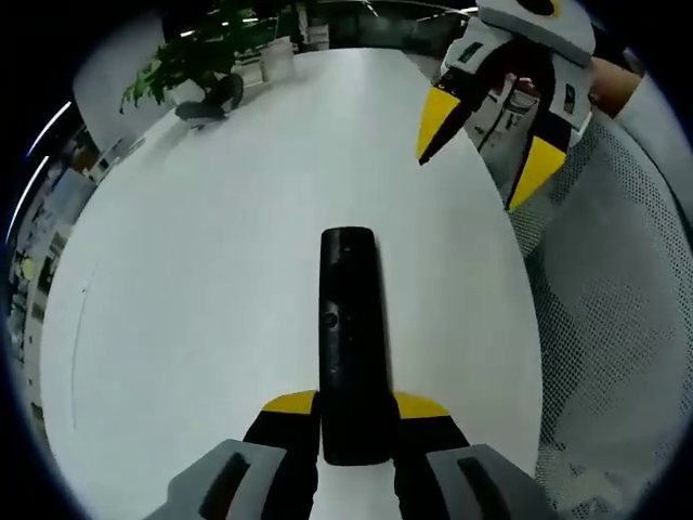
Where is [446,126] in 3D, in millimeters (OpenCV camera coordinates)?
(53, -92, 107)

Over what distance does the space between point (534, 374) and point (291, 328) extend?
0.180 meters

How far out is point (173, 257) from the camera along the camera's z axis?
0.577 feet

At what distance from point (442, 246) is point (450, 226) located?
0.077ft

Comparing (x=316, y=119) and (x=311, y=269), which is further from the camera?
(x=316, y=119)

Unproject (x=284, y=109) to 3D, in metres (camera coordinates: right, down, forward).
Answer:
(-0.131, -0.301, 0.308)

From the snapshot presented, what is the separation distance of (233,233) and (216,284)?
0.167 ft

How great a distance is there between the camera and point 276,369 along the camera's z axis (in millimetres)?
134

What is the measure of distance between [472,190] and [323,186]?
5.87 inches

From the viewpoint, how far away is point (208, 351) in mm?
138

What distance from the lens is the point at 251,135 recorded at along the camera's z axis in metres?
0.269

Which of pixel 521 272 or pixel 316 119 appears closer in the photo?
pixel 521 272

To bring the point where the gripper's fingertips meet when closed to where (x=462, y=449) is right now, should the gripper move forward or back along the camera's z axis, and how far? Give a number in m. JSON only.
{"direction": "back", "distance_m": 0.072}

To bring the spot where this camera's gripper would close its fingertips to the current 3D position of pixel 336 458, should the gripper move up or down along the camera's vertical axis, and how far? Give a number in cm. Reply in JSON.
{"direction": "down", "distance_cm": 4.4}

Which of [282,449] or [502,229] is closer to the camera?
[282,449]

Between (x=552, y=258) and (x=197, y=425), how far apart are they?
1.197 ft

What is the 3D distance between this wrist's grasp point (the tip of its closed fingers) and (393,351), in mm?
29

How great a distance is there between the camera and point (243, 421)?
0.117m

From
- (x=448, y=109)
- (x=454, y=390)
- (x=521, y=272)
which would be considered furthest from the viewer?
(x=521, y=272)

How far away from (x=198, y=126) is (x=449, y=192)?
53.2 cm

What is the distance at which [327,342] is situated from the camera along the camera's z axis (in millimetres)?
121

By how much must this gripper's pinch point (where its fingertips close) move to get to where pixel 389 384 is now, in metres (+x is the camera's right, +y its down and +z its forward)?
(0.021, 0.013, 0.005)

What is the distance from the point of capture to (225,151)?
0.840 ft

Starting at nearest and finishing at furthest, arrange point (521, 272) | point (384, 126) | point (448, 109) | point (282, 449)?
point (282, 449), point (448, 109), point (521, 272), point (384, 126)

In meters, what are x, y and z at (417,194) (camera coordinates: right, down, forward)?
(0.054, -0.078, 0.196)

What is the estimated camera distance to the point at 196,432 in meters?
0.109

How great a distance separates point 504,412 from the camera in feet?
0.371
